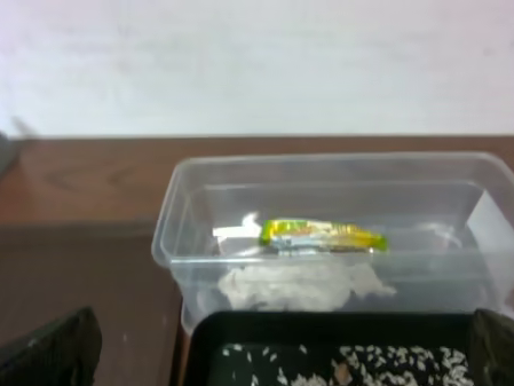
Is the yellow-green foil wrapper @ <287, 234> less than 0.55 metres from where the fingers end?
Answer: Yes.
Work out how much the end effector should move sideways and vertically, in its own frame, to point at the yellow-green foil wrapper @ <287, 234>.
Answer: Right: 0.008 metres and down: 0.120 metres.
